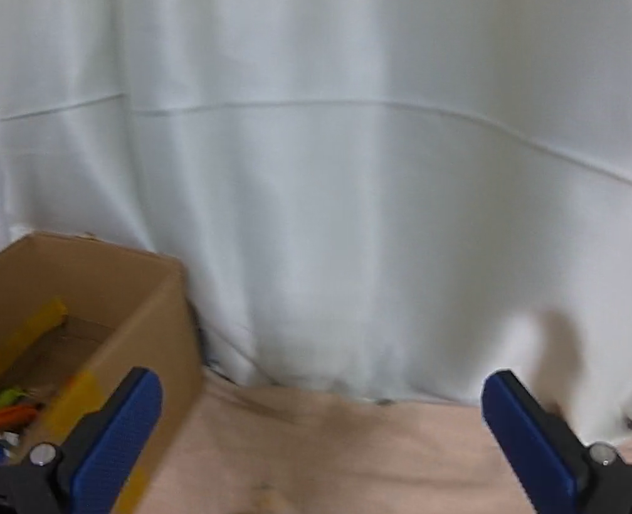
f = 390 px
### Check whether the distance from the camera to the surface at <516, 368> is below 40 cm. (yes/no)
Yes

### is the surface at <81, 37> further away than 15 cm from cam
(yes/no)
Yes

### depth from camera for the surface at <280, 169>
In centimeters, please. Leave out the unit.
26.1

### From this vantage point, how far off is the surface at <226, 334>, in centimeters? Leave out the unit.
34.6

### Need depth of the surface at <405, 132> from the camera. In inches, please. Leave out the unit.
9.3

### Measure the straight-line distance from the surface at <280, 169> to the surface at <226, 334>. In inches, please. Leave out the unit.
6.6

